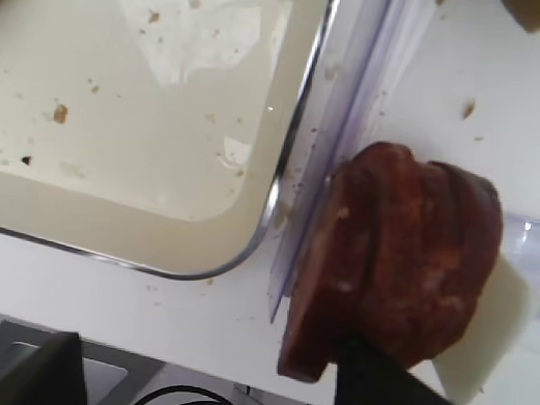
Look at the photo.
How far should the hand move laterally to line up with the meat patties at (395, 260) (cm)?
4.3 cm right
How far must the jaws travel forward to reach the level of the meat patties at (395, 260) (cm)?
0.8 cm
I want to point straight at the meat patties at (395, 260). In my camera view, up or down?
up
